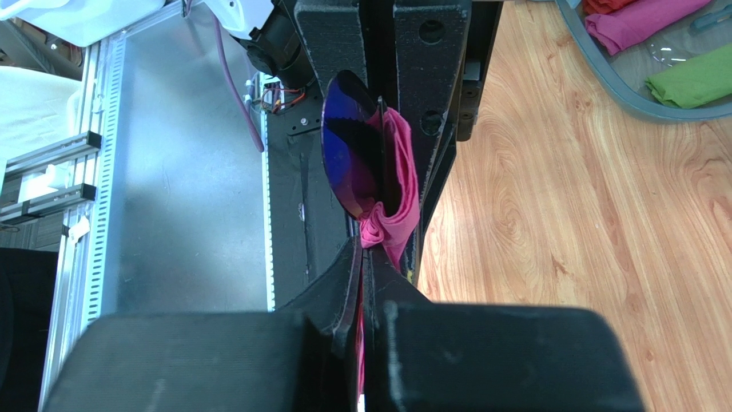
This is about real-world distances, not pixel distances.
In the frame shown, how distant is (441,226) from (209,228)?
14.37 inches

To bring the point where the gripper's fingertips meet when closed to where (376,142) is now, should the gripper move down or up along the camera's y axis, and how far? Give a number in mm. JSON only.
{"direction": "up", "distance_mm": 37}

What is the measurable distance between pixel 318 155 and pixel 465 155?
21.0cm

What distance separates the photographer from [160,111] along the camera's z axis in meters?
0.701

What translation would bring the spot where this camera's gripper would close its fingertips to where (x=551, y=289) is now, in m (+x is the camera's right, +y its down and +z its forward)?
(0.208, 0.075, 0.250)

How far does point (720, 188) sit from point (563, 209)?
14.3 centimetres

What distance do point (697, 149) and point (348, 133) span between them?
45.0cm

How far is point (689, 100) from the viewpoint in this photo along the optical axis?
1.217 ft

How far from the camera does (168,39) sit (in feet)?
2.442

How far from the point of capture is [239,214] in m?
0.570

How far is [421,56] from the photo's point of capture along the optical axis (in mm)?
117

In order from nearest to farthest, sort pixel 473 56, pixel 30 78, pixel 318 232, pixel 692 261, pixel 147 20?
pixel 473 56 < pixel 692 261 < pixel 318 232 < pixel 147 20 < pixel 30 78

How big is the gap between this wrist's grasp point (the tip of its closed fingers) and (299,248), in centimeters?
38.0

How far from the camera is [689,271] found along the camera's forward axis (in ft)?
1.182

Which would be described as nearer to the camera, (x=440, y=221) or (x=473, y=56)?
(x=473, y=56)

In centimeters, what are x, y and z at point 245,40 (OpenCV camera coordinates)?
(-14.6, -20.7, 46.1)

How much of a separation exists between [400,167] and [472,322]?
9.4 centimetres

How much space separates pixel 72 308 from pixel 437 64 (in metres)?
0.795

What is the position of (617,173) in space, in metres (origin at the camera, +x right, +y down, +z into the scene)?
(0.283, -0.035, 0.403)

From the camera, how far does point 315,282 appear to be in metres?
0.099

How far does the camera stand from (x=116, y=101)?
75.1 cm

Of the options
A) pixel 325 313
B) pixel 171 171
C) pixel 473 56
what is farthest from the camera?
pixel 171 171

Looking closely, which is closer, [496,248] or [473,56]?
[473,56]

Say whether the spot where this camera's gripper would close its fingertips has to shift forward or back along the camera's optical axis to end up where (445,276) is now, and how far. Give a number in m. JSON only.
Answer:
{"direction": "forward", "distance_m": 0.293}

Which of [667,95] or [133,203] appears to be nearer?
[667,95]

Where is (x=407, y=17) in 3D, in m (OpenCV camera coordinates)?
(0.013, -0.055, 0.107)

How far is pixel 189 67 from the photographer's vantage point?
70.1 centimetres
